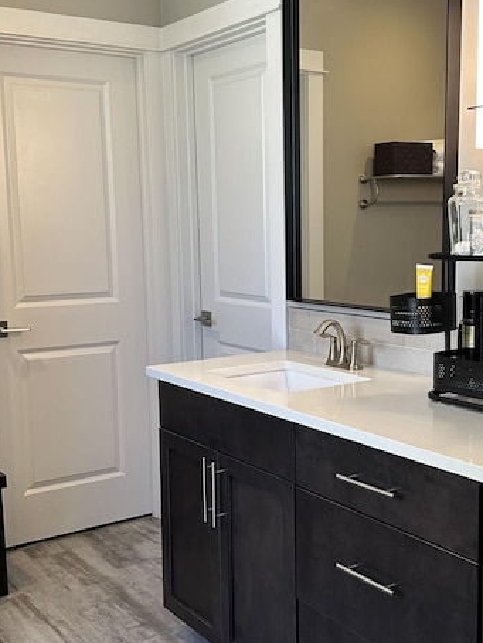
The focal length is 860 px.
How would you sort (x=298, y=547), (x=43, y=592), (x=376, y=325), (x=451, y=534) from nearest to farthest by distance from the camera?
(x=451, y=534)
(x=298, y=547)
(x=376, y=325)
(x=43, y=592)

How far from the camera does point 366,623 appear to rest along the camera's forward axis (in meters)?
1.94

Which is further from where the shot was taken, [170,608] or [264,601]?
[170,608]

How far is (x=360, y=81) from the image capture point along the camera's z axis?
2716mm

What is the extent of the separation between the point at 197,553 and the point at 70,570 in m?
0.98

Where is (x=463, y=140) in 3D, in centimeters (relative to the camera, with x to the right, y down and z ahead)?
(62, -50, 235)

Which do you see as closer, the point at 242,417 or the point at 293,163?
the point at 242,417

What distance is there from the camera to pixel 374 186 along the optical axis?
2.68m

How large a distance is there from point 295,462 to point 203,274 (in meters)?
1.74

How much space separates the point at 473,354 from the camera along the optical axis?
7.03 ft

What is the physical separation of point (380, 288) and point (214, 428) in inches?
27.4

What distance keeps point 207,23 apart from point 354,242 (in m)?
1.21

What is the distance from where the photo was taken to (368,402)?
7.10 ft

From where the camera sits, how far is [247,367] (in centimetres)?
275

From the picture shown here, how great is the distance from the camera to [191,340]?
152 inches

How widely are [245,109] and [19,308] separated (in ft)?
4.00

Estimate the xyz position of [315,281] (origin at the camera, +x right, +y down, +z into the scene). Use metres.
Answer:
(0.26, -0.14, 2.98)

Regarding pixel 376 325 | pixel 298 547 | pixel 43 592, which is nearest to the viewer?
pixel 298 547

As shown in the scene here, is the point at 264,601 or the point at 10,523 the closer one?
the point at 264,601

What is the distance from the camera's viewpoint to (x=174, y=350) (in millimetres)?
3875

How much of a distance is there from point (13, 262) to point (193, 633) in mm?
1640

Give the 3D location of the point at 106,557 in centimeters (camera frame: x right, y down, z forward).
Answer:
(-54, 96, 351)

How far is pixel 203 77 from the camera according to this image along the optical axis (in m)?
3.61
